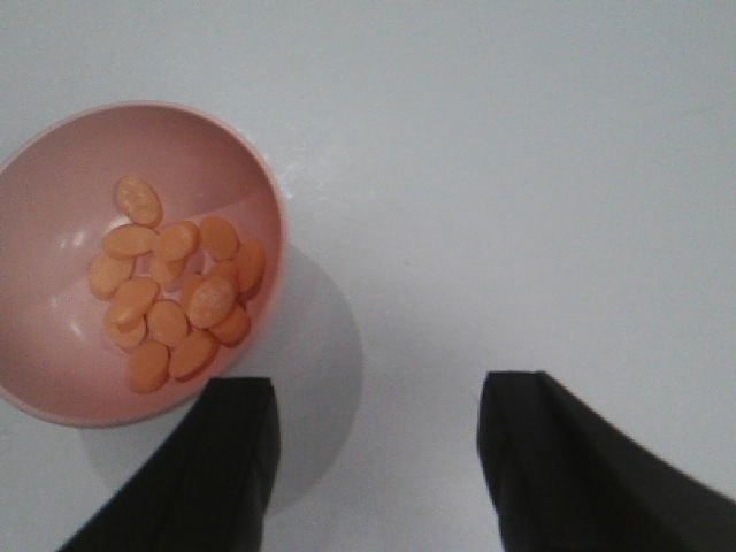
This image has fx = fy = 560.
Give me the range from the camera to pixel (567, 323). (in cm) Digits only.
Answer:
26.6
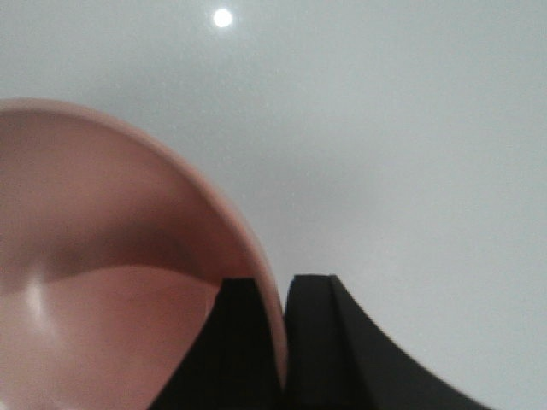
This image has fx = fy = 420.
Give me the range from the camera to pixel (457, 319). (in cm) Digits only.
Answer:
25.2
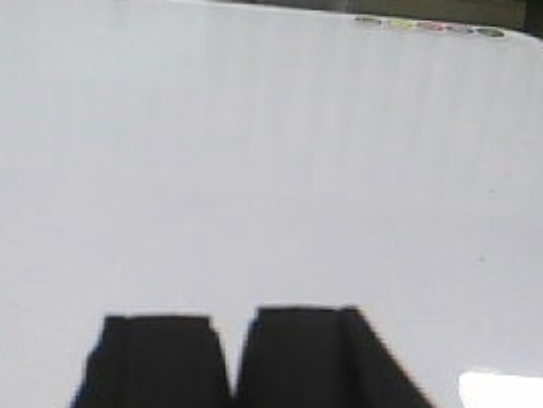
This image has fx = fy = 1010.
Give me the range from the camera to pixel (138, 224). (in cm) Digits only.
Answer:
53.3
